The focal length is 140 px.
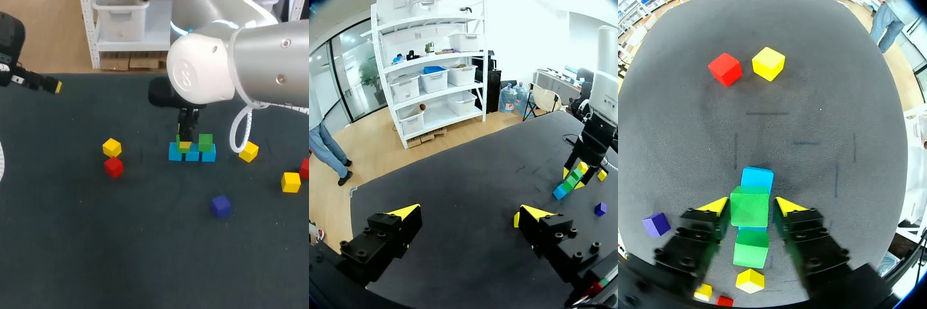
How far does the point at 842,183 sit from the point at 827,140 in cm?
6.2

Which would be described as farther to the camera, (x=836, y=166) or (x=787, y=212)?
(x=836, y=166)

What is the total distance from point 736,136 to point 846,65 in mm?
218

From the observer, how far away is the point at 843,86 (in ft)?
0.559

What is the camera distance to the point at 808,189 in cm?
16.2

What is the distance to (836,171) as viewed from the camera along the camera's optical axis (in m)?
0.165

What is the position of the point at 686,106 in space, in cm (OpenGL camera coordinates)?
(-11.9, 6.7, -15.4)

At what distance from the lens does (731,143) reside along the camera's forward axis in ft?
0.516

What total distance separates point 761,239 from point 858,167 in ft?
0.514

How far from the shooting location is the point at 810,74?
16.7 centimetres

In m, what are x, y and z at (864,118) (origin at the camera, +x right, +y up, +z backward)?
(0.145, 0.053, -0.171)

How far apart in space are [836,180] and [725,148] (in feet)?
0.482

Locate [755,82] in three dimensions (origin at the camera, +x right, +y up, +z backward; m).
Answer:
(-0.021, 0.096, -0.162)

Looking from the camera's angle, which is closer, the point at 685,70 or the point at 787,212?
the point at 787,212

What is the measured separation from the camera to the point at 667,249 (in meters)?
0.039

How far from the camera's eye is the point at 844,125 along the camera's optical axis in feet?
0.551

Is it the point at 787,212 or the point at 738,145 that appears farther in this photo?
the point at 738,145

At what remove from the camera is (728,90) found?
15.9 cm

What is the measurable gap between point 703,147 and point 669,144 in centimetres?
5.7

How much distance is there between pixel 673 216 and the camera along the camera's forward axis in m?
0.147

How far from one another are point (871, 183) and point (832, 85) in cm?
15.9
